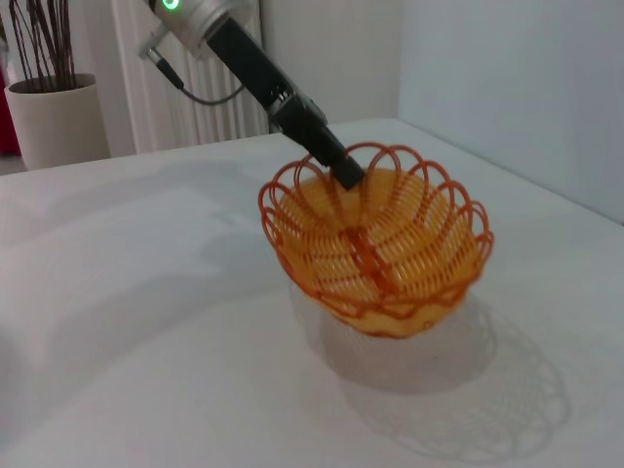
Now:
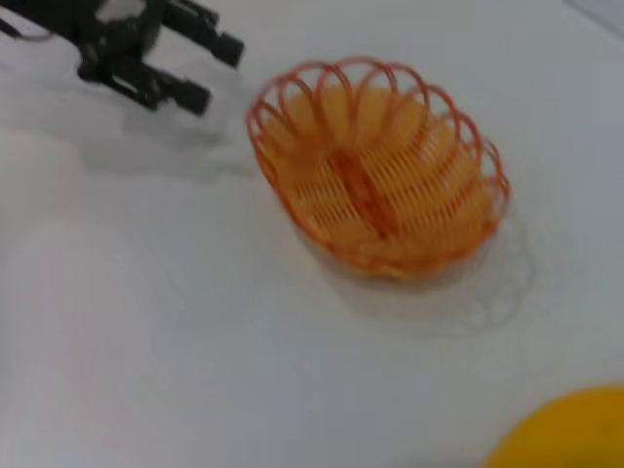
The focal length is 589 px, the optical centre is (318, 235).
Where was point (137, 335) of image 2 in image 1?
[128, 433]
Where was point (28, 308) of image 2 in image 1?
[35, 408]
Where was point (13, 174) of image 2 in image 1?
[48, 306]
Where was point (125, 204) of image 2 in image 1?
[139, 330]
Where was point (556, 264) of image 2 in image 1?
[533, 386]
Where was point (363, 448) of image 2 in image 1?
out of view
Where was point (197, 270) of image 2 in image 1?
[193, 382]
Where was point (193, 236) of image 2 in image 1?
[194, 355]
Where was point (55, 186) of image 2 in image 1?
[81, 316]
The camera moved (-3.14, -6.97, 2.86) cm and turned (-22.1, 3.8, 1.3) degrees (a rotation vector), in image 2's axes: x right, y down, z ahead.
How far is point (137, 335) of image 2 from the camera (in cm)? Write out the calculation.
Match in image 1: (128, 433)
Lens distortion: small
With the camera's turn undone = (128, 433) rotated by (22.1, -3.8, -1.3) degrees = (97, 205)
Parallax in y = 205 - 335 = -130 px
Pixels from centre = 205 - 235 = -30 px
Depth = (focal length * move down - pixels from centre * move ahead) / parallax = (589 * (-6.97) - (-30) * 2.86) / (-130) = (-4105.33 - (-85.8)) / (-130) = -4019.53 / (-130) = 30.9 cm
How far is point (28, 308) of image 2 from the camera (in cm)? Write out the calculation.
Match in image 1: (35, 408)
Lens distortion: small
With the camera's turn undone = (35, 408) rotated by (22.1, -3.8, -1.3) degrees = (-1, 184)
Parallax in y = 184 - 308 = -124 px
Pixels from centre = 184 - 235 = -51 px
Depth = (focal length * move down - pixels from centre * move ahead) / parallax = (589 * (-6.97) - (-51) * 2.86) / (-124) = (-4105.33 - (-145.86)) / (-124) = -3959.47 / (-124) = 31.9 cm
